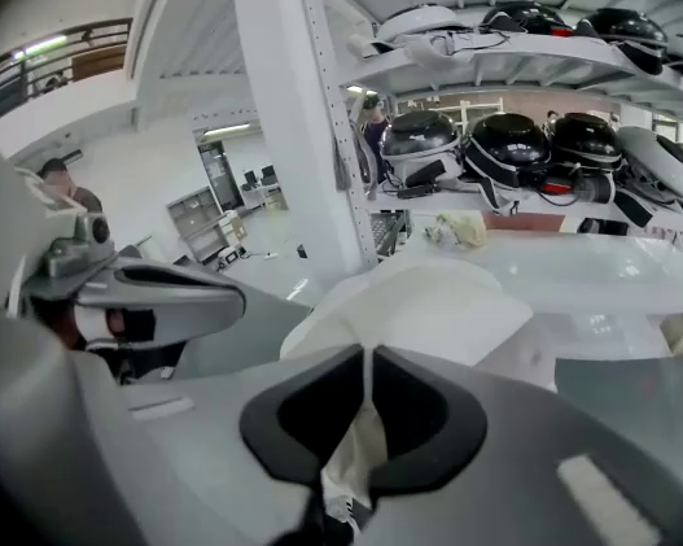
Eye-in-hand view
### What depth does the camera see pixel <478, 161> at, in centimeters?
44.5 cm

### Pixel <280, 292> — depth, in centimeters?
220.7 cm

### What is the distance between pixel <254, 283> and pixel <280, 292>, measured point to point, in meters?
0.543 m

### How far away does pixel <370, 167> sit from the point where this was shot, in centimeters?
59.4 cm

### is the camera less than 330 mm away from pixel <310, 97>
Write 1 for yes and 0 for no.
0

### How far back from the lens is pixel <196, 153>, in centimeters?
290.2 cm

